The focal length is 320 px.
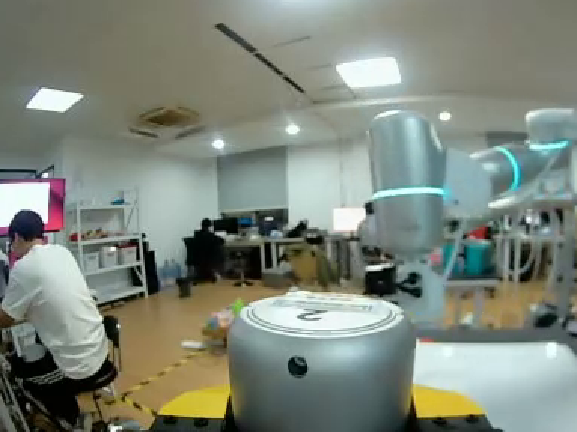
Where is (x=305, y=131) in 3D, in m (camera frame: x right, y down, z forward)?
(0.242, -1.350, 4.979)

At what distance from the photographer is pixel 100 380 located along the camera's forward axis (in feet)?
3.866

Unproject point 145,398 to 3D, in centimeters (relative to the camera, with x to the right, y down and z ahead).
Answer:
(-99.0, 115.7, 170.9)

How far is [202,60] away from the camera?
8.912 ft

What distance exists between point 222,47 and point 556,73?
339.9 cm

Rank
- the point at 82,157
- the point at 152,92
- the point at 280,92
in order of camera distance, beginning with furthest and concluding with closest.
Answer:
the point at 82,157
the point at 280,92
the point at 152,92

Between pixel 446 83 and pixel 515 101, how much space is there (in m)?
1.078

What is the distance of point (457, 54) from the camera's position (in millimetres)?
2506

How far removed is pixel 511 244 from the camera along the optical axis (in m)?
4.013

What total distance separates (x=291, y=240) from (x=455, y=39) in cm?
381.3

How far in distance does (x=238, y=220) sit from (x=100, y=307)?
2910 mm

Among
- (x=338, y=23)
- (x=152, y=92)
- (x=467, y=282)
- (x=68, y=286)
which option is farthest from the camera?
(x=152, y=92)

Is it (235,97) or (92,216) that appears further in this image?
(92,216)

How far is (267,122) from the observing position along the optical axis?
4.544m

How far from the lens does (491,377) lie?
0.460m

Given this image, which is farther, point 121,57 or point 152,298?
point 152,298

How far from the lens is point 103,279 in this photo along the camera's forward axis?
4.179 m

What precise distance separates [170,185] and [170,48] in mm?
3358

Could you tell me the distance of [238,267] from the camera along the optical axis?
5.636 metres

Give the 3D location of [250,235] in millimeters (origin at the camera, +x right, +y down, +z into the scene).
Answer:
(-684, 348, 5759)

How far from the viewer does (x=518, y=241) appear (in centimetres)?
372.9

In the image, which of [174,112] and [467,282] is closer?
[467,282]

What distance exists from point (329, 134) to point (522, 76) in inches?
124.21
